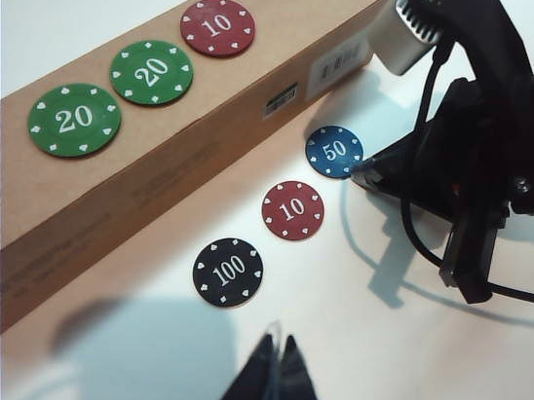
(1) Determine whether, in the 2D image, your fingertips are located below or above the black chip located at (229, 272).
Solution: below
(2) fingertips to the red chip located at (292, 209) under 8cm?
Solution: no
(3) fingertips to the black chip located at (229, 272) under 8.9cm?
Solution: no
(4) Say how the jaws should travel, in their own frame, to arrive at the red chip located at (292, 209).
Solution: left by 0.9cm, down by 6.9cm and forward by 16.2cm
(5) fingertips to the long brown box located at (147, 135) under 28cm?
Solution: yes
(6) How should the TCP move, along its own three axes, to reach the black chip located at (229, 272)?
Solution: left by 4.3cm, down by 8.8cm and forward by 12.6cm
